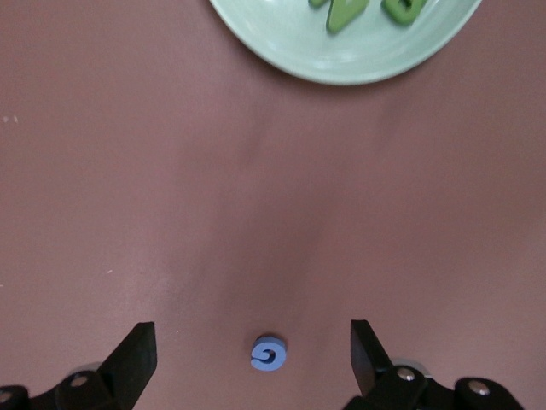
pre-approach TCP alignment for the pale mint green plate @ x=285, y=32 (mm; count right and down as positive) ... [18, -169]
the pale mint green plate @ x=285, y=32 forward separation from the fingertips along the tool axis (mm) ... 76
